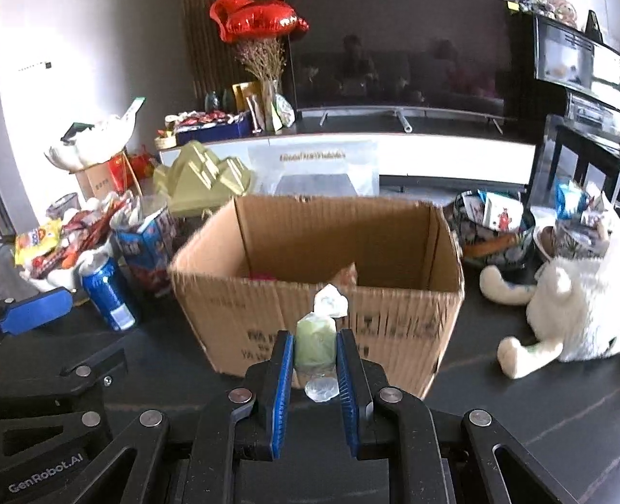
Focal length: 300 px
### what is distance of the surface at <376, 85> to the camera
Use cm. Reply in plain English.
From the lens, the surface at <376, 85> is about 133.5 cm away.

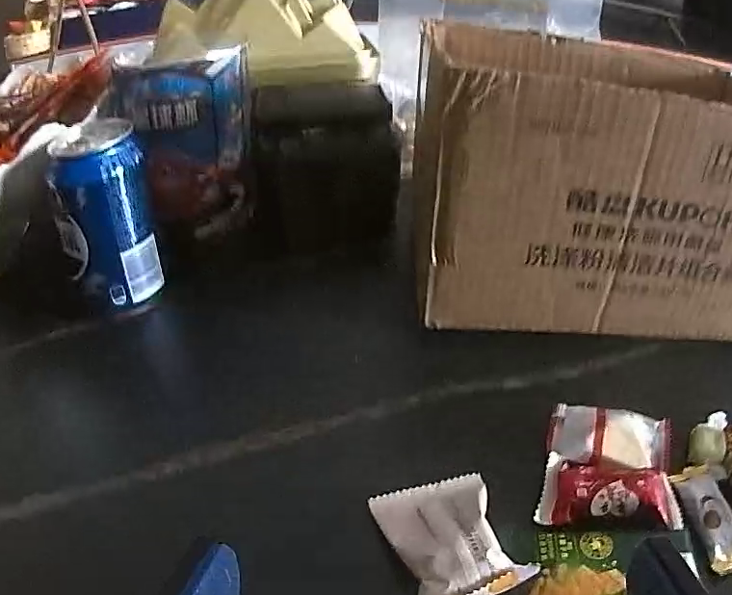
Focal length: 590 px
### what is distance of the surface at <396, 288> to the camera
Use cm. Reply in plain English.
From the lens, the surface at <396, 288> is about 37.3 cm away.

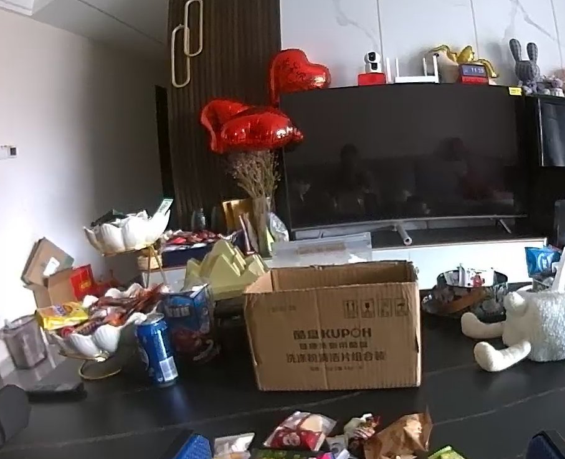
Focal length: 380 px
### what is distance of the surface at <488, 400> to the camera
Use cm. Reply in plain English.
From the lens, the surface at <488, 400> is about 40.0 cm away.

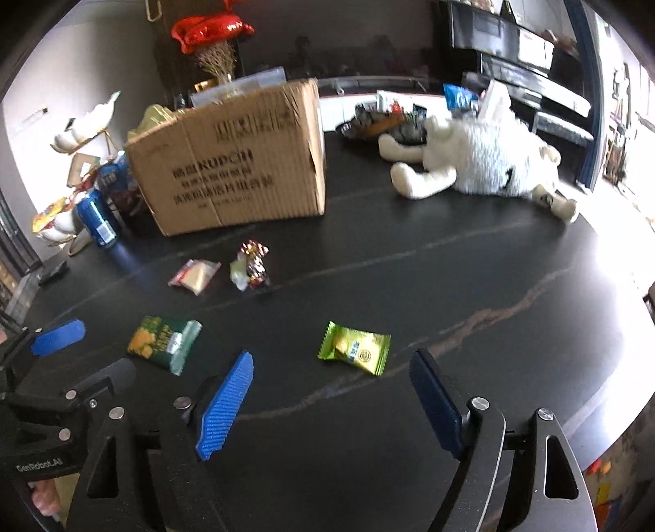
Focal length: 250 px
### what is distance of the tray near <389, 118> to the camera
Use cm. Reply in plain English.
From the lens, the tray near <389, 118> is about 37.4 cm away.

